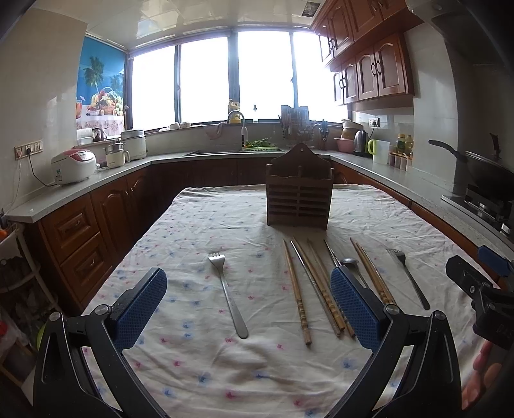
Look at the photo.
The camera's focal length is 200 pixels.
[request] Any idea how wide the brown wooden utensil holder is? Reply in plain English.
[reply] The estimated width of the brown wooden utensil holder is 14.3 cm.
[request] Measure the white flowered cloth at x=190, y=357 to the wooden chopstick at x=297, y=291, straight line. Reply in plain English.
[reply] The direct distance between the white flowered cloth at x=190, y=357 and the wooden chopstick at x=297, y=291 works out to 16.9 cm.
